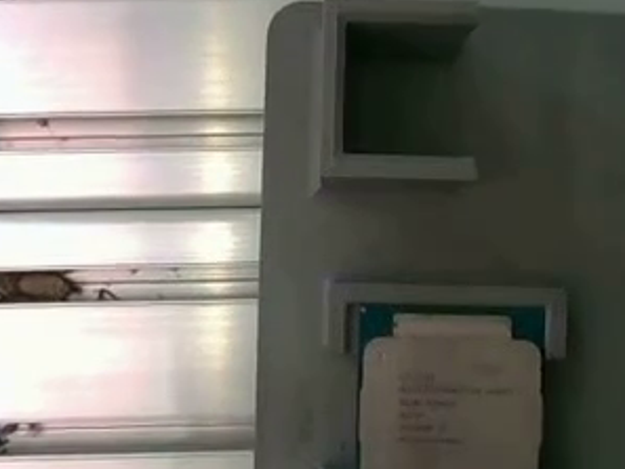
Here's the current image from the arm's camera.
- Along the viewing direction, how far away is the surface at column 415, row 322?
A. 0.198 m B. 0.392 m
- A. 0.198 m
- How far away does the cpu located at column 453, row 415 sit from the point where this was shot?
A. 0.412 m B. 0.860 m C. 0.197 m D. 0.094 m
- C. 0.197 m
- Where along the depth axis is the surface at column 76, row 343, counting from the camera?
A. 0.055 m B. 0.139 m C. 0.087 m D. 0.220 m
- D. 0.220 m
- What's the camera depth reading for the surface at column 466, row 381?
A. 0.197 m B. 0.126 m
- A. 0.197 m
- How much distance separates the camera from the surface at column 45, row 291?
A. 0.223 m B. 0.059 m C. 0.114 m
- A. 0.223 m
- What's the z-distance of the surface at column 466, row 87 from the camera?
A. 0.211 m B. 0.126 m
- A. 0.211 m
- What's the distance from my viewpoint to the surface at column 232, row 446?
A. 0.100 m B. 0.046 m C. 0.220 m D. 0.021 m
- C. 0.220 m
